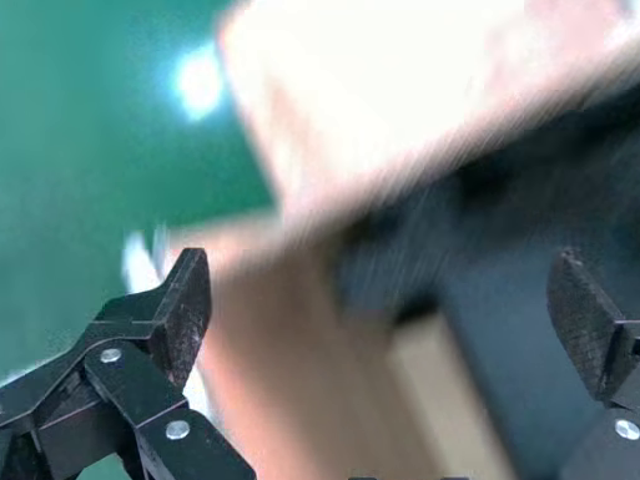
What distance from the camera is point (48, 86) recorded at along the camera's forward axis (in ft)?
1.410

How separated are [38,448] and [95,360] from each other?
1.8cm

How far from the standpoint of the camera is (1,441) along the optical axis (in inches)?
3.49

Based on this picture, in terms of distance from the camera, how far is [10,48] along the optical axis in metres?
0.431

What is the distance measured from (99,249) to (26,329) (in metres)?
0.079

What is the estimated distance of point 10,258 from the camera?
42.2 centimetres

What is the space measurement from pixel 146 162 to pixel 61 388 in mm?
338

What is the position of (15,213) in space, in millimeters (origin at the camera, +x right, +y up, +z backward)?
(-238, 21, -429)

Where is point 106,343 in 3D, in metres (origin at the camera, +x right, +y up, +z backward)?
(-0.045, -0.022, -0.115)

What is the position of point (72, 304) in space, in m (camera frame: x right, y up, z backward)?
(-0.188, -0.049, -0.418)

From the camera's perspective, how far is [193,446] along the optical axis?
0.278ft

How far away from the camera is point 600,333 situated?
12.4 centimetres

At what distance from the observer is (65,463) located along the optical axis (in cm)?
10.3

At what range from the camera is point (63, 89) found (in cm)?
42.8

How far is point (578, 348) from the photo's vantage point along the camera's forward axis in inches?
5.38
